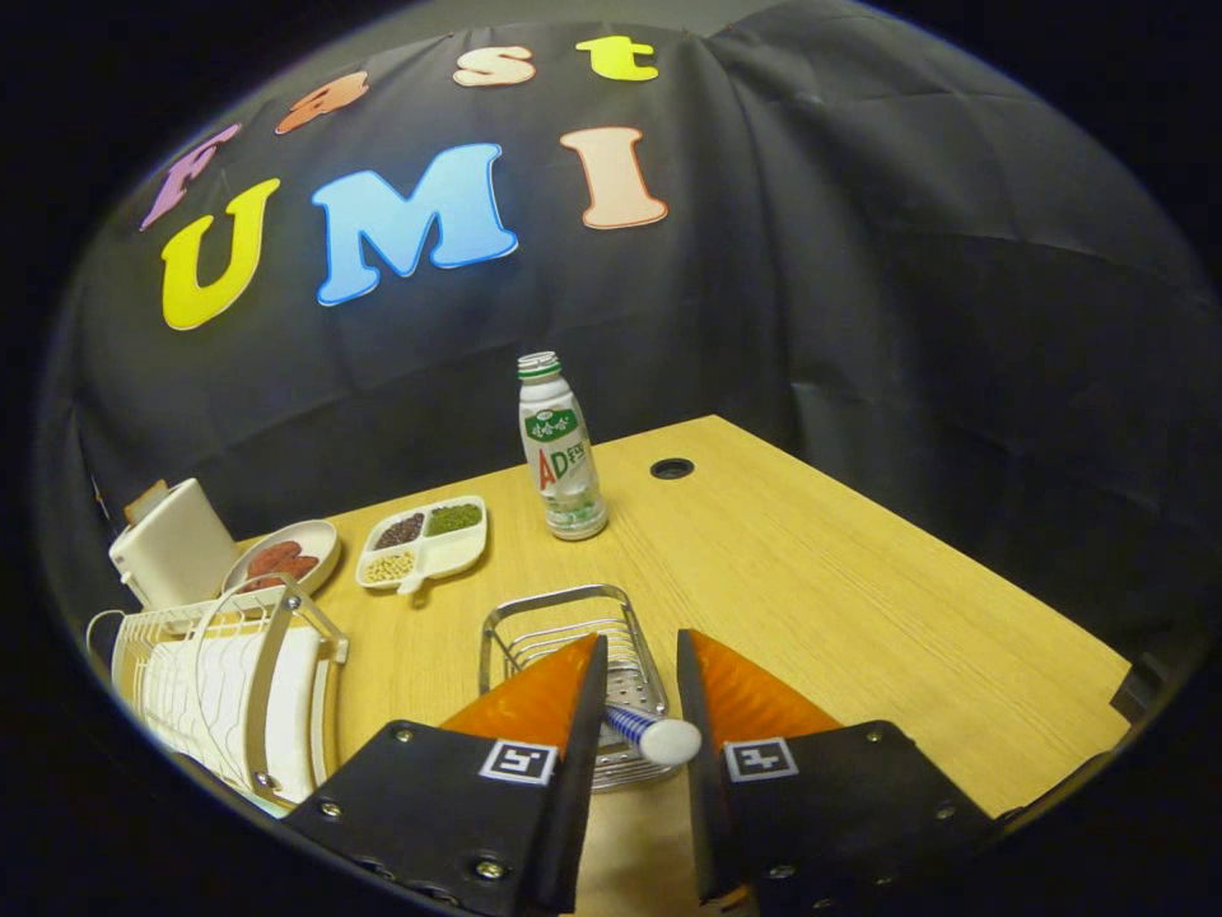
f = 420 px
A gripper closing on the drink bottle at pixel x=561, y=452 needs an opening of about 2.3 inches.
The camera is separated from the wooden bench at pixel x=842, y=599 by 10.4 inches.
The camera is separated from the drink bottle at pixel x=561, y=452 by 13.8 inches.
